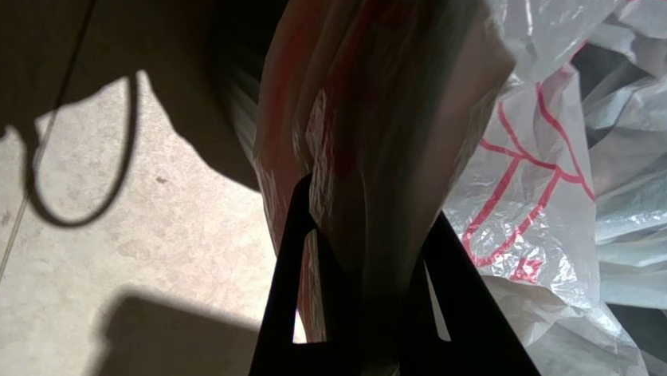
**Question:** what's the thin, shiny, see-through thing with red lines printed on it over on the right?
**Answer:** a plastic bag

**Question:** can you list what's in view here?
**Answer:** there are crinkly plastic bags with red markings, black gripper fingers, and a pale floor with dark shadows on it.

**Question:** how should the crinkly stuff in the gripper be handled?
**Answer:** gently, so it doesn't tear

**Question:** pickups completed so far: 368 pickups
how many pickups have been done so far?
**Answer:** 368 pickups have been completed so far.

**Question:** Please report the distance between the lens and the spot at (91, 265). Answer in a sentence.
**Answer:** The spot at (91, 265) appears at a camera distance of 36.9 centimeters.

